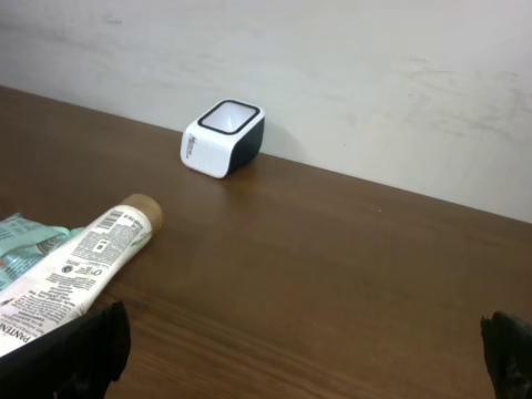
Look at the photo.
In a left-right flipped copy of this picture, which side would the white tube be on relative to the white barcode scanner, left or right?
=> right
After spinning the image a full circle, would the white tube lie left or right of centre?
=> left
